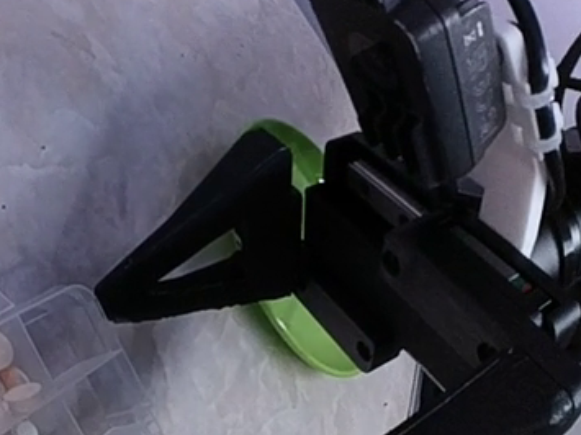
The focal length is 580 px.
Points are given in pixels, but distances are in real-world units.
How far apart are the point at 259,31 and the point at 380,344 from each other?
0.298 meters

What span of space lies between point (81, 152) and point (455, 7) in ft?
0.528

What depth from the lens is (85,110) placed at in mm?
227

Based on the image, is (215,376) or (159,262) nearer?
(159,262)

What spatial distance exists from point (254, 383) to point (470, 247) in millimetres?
139

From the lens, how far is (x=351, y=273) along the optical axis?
0.190m

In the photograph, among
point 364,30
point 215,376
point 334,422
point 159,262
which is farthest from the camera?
point 334,422

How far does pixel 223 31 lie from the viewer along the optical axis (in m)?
0.365

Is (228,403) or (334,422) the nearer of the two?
(228,403)

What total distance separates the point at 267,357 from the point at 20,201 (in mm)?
141

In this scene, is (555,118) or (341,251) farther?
(341,251)

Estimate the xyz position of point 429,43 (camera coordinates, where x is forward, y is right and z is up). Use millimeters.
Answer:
(101, 26, 32)

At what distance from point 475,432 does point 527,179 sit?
6.5 cm

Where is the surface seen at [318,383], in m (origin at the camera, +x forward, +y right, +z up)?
(0.302, 0.016, -0.089)

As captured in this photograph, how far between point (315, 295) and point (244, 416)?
0.076 m

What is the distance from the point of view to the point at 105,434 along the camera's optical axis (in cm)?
17.6

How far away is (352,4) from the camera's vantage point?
10.7 cm

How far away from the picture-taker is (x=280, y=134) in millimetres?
330

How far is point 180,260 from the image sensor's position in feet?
0.576

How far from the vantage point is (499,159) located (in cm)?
14.7

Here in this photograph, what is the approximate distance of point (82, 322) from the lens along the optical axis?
0.187 m

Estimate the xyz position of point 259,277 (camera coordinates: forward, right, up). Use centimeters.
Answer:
(19.9, -1.1, -2.1)

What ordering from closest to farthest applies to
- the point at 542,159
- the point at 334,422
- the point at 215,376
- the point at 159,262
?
the point at 542,159
the point at 159,262
the point at 215,376
the point at 334,422
